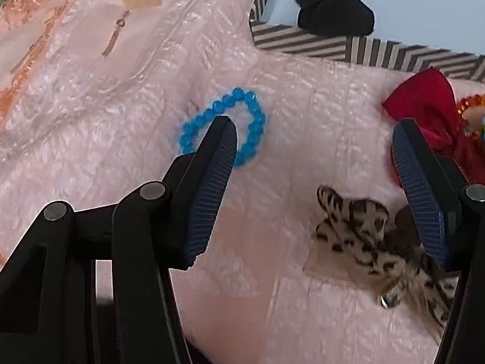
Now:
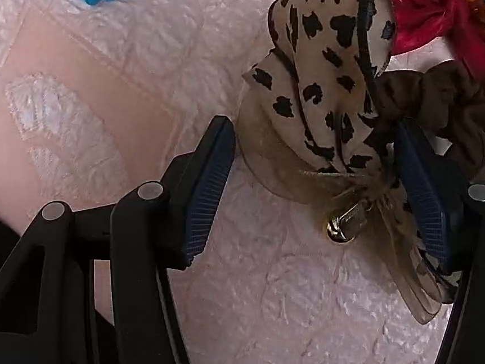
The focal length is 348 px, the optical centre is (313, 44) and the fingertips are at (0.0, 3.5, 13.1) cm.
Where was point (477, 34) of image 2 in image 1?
[481, 162]
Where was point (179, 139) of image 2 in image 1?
[287, 256]
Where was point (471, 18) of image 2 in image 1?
[476, 151]
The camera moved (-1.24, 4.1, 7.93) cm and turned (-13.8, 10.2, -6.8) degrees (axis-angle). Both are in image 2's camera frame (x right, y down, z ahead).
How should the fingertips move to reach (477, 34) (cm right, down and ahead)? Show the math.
In image 1: (481, 162)
Lens distortion: too large to triangulate
Depth by eye ≈ 14.6 cm
Right of the camera ≈ 7.5 cm
Down from the camera ≈ -0.5 cm
From the fingertips = (right, down, depth) - fingertips = (7.5, -0.5, 14.6) - (0.0, 3.5, 13.1) = (7.5, -4.0, 1.5) cm
Would closing now pinch that exact spot? no
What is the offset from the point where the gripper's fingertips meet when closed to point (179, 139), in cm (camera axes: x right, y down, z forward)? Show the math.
In image 1: (287, 256)
Lens distortion: large, but it mostly cancels out here
Corrected for the turn = (287, 256) rotated by (13.8, -10.2, 6.8) degrees = (211, 151)
Shift in x = 211 - 179 = 32 px
Pixels from centre = 211 - 313 = -102 px
Depth = (focal length * move right - pixels from centre * move ahead) / shift = (348 * (-1.24) - (-102) * 7.93) / 32 = (-431.52 - (-808.86)) / 32 = 377.34 / 32 = 11.8 cm
Right of the camera ≈ -4.9 cm
Down from the camera ≈ 3.5 cm
From the fingertips = (right, down, depth) - fingertips = (-4.9, 3.5, 11.8) - (0.0, 3.5, 13.1) = (-4.9, 0.0, -1.3) cm
Would closing now pinch that exact spot? maybe
